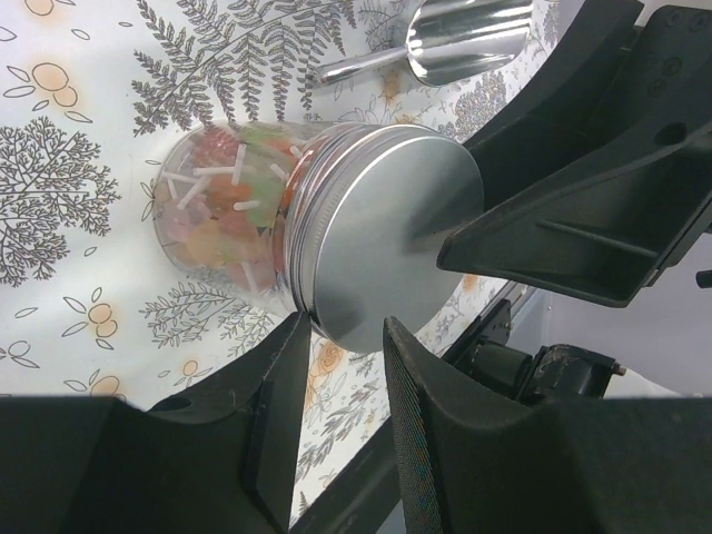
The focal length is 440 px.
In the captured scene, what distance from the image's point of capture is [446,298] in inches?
7.34

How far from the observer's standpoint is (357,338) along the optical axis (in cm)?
16.1

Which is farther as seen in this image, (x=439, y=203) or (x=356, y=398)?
(x=356, y=398)

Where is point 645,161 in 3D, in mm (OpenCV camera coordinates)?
(95, -35, 138)

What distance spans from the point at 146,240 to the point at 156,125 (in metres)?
0.052

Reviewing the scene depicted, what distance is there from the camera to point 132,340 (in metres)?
0.205

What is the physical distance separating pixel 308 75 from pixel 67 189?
143 millimetres

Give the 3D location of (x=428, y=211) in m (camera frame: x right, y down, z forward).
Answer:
(0.029, -0.021, 0.157)

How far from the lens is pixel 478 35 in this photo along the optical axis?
29.4cm

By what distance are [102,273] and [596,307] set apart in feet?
2.364

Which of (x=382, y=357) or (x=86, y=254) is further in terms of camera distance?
(x=382, y=357)

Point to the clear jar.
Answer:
[224,213]

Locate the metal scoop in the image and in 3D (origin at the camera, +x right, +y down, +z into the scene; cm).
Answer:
(467, 38), at (8.1, -15.7, 29.2)

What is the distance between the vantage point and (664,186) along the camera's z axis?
0.154 metres

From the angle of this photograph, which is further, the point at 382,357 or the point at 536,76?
the point at 382,357

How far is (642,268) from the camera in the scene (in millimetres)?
161

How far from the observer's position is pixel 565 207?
14.8 cm

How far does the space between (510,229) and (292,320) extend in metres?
0.078

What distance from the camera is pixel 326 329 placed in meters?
0.149
